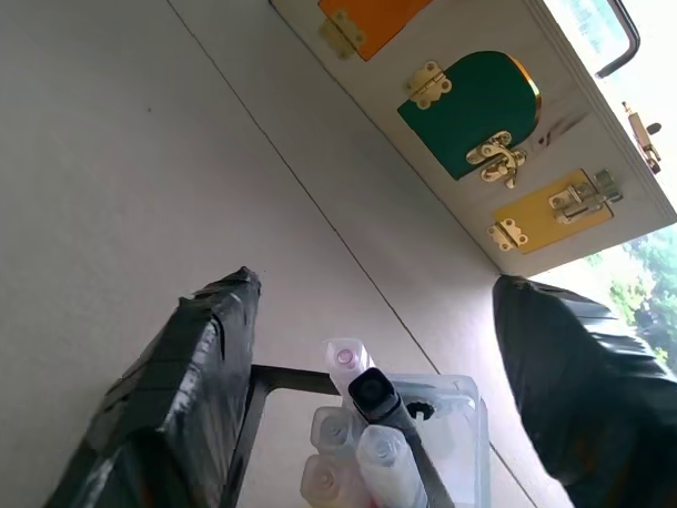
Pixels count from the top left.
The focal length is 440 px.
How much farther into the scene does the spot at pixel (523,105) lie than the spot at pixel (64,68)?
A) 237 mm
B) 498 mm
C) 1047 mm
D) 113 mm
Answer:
D
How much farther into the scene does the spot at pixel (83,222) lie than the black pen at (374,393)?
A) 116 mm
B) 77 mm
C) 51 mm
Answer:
C
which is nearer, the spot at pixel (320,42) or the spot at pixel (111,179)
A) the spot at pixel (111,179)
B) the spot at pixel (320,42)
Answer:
A
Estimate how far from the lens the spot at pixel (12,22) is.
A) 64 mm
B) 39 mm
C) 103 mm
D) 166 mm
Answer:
D
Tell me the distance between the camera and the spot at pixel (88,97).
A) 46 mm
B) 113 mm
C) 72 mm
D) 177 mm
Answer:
D
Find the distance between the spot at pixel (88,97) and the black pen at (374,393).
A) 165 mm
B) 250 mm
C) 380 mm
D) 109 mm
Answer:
A
